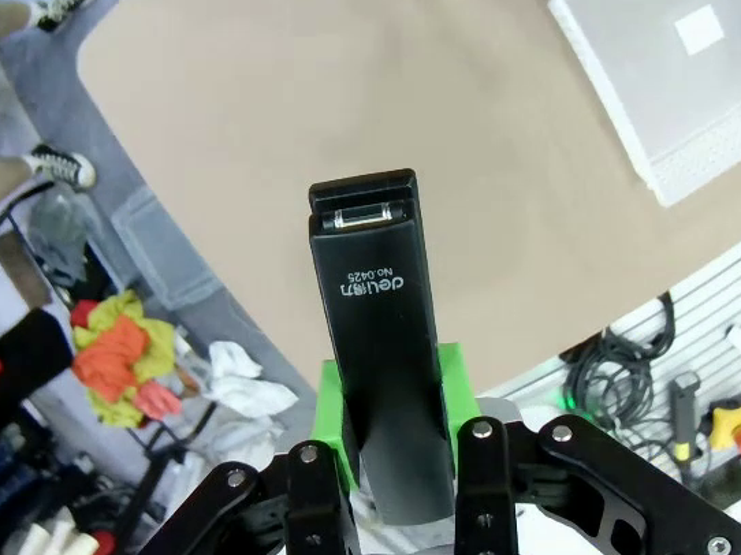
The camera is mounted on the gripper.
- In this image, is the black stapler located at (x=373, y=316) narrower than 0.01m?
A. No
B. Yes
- A
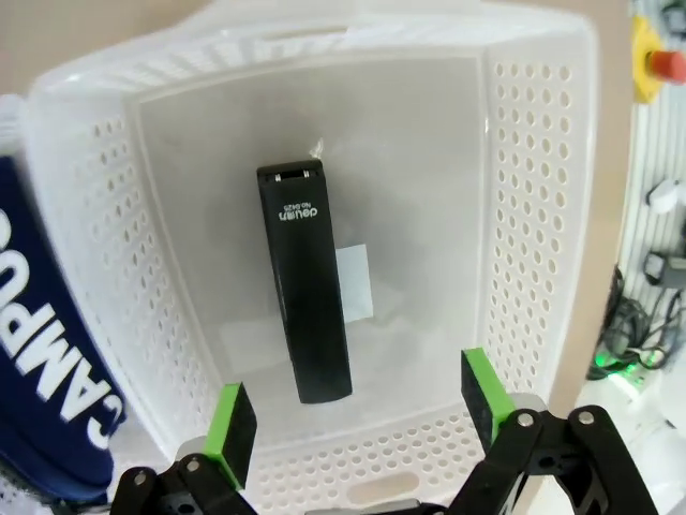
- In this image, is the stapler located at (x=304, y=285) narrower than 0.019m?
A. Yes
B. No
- B
